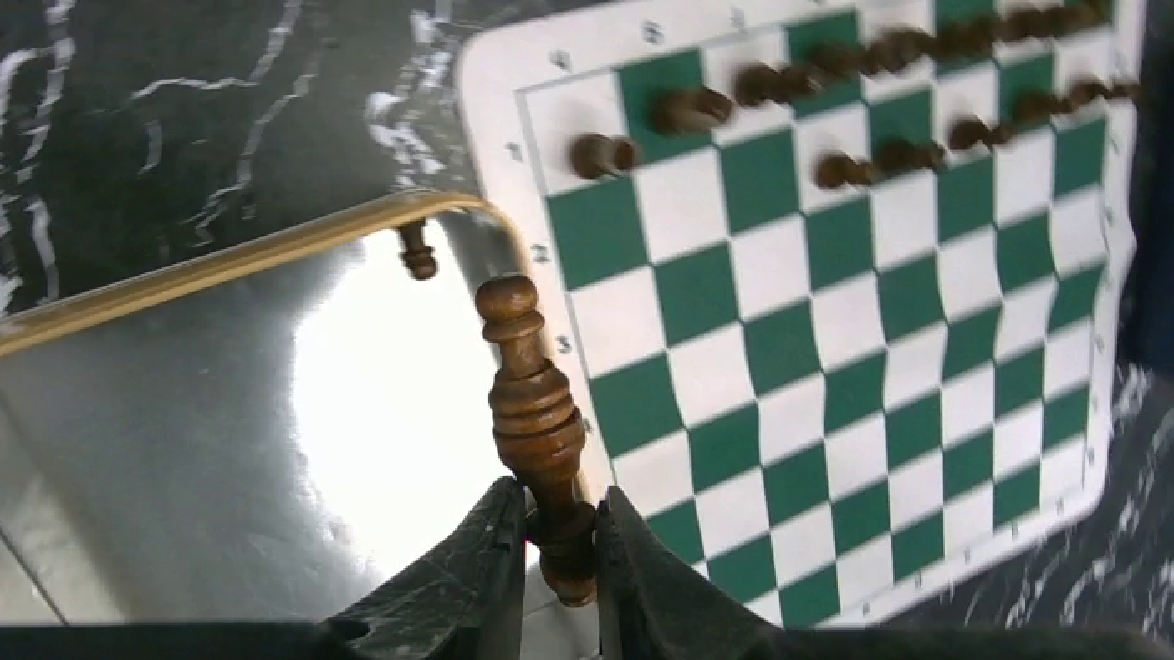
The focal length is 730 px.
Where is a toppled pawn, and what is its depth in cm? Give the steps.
Position in the image: (689, 112)
Endpoints: (654, 111), (733, 111)
Apparent span = 733 - 654 = 79 px
Actual span ~ 3.0 cm
Depth = focal length * actual span / apparent span = 730 * 3.0 / 79 = 27.7 cm
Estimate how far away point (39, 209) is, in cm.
21.3
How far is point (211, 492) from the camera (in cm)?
25.4
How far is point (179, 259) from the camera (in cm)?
23.0
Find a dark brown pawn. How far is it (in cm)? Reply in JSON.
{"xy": [842, 171], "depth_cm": 30.4}
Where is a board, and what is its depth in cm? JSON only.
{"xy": [832, 355], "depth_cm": 33.7}
